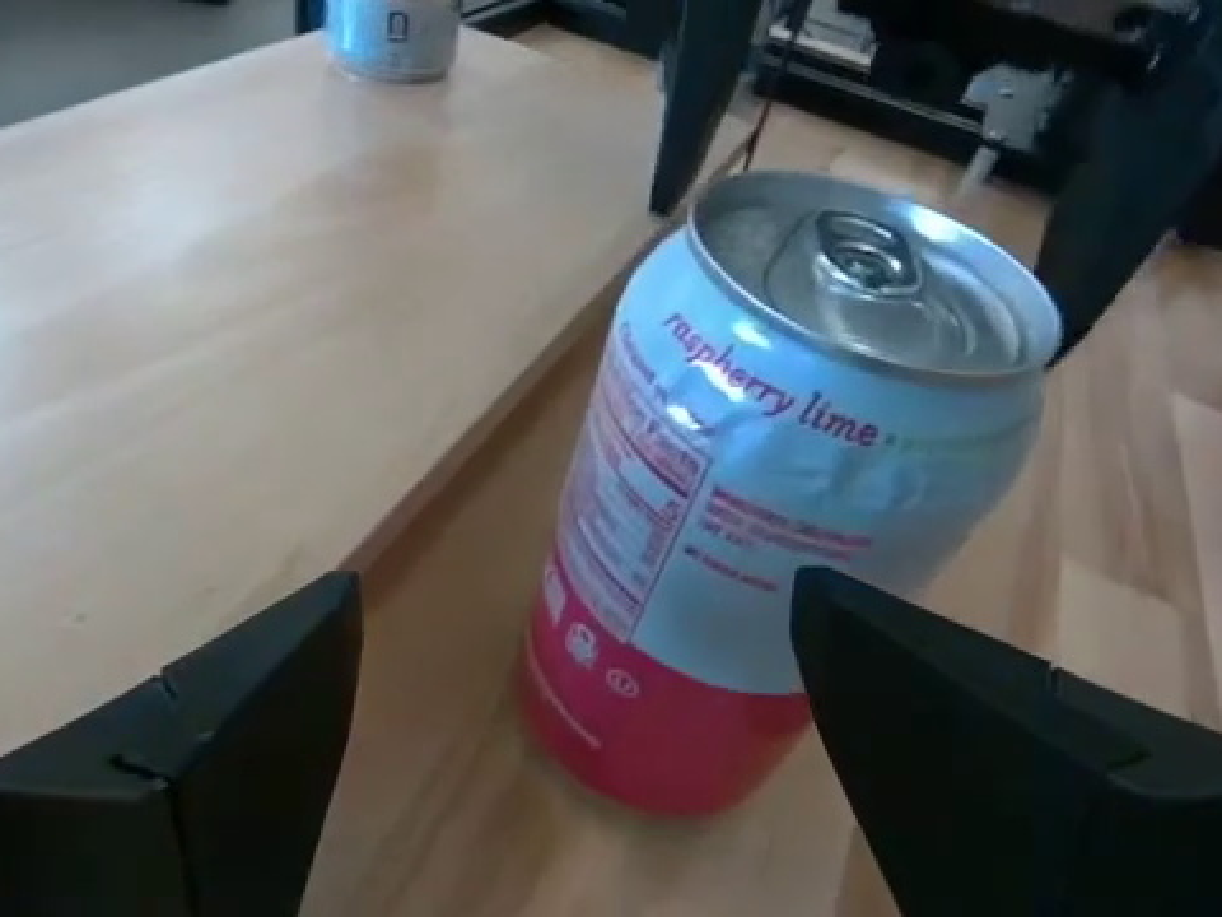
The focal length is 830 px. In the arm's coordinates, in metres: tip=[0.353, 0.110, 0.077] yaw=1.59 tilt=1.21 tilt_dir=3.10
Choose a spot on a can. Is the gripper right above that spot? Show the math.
Can: at (813, 421)
Where the gripper would land: (492, 885)
Gap right in the image ~ 0.024 m
Gap up in the image ~ 0.012 m
Image right, in the arm's axes = (cos(yaw), sin(yaw)) = (cos(1.59), sin(1.59)) = (-0.019, 1.000)
Image up, in the arm's axes = (-sin(yaw), cos(yaw)) = (-1.000, -0.019)
Move = gap right * image right + gap up * image up = 0.024 * (-0.019, 1.000) + 0.012 * (-1.000, -0.019) = (-0.012, 0.024) m
Goal = tip + move = (0.353, 0.110) + (-0.012, 0.024) = (0.341, 0.134) m
Distance to move = sqrt((-0.012)**2 + 0.024**2) = 0.027 m
Lined up (within 0.02 m)? 0.027 >= 0.02, so no
